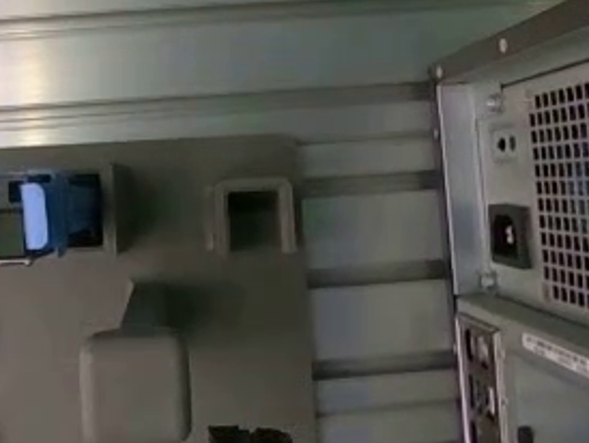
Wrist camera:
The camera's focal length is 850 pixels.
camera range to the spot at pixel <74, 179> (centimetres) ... 31.9
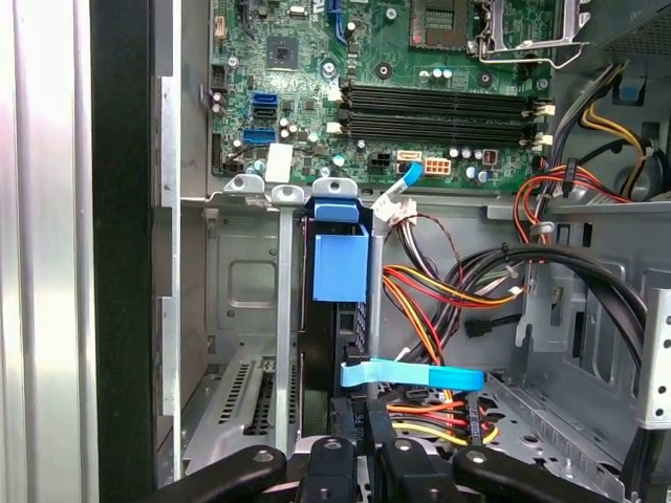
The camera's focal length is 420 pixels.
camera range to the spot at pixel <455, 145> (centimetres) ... 29.8
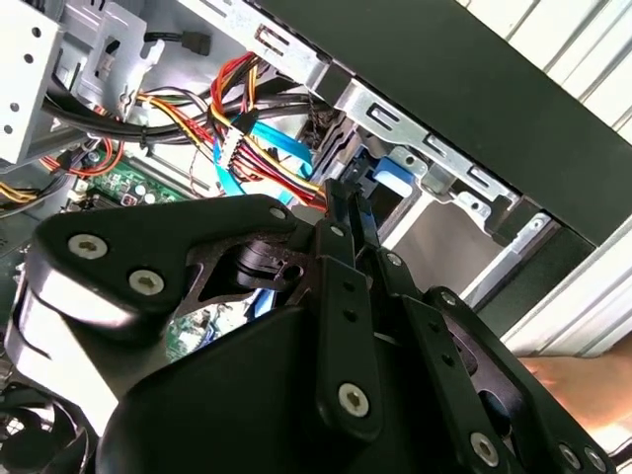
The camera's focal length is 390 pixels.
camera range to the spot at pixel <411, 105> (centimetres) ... 13.5
